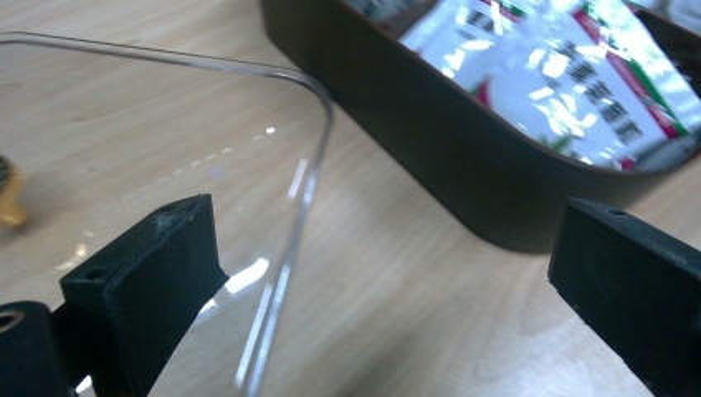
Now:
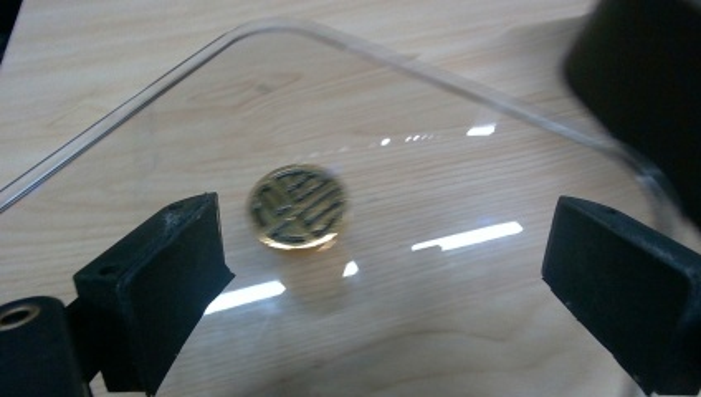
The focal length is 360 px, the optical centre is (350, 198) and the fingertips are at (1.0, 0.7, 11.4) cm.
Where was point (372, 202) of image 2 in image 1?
[90, 173]
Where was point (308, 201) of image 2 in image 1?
out of view
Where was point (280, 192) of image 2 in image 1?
out of view
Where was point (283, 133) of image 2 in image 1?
[2, 138]
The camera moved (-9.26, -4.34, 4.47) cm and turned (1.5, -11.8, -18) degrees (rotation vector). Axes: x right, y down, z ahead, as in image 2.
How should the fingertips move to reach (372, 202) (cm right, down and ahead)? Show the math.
Same point in image 1: (90, 173)
Lens distortion: small
With the camera's turn undone = (90, 173) rotated by (-1.5, 11.8, 18) degrees = (205, 125)
Disparity in x = 205 - 372 = -167 px
Pixels from centre = 205 - 350 = -145 px
Depth = (focal length · move right - pixels from centre · move ahead) / disparity = (360 · (-9.26) - (-145) · 4.47) / (-167) = (-3333.6 - (-648.15)) / (-167) = -2685.45 / (-167) = 16.1 cm
Right of the camera = (x - centre x) · depth / focal length = (372 - 350) · 16.1 / 360 = 1.0 cm
Down from the camera = (y - centre y) · depth / focal length = (202 - 198) · 16.1 / 360 = 0.2 cm
Offset = (right, down, depth) - fingertips = (1.0, 0.2, 16.1) - (1.0, 0.7, 11.4) = (0.0, -0.5, 4.7) cm
Between the fingers? no
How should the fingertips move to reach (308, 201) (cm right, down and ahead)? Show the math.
Same point in image 1: out of view, so can't triangulate
Depth ≈ 11.9 cm
Right of the camera = (x - centre x) · depth / focal length = (308 - 350) · 11.9 / 360 = -1.4 cm
Down from the camera = (y - centre y) · depth / focal length = (201 - 198) · 11.9 / 360 = 0.1 cm
Offset = (right, down, depth) - fingertips = (-1.4, 0.1, 11.9) - (1.0, 0.7, 11.4) = (-2.4, -0.6, 0.5) cm
Between the fingers? maybe
